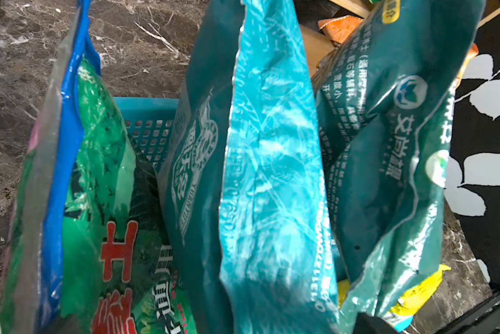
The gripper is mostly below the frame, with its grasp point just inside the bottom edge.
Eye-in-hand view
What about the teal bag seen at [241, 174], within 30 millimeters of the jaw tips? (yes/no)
no
